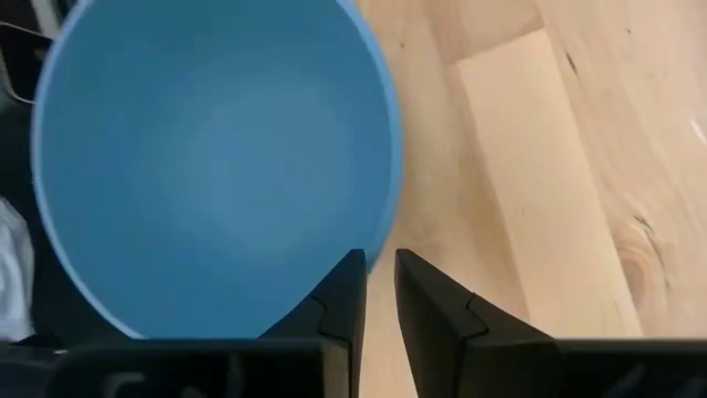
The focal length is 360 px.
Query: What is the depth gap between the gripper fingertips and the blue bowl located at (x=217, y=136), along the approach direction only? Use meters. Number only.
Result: 0.083
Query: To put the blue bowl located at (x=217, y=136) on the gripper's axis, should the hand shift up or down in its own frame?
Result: up
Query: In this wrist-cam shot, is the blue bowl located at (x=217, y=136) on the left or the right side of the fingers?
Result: left
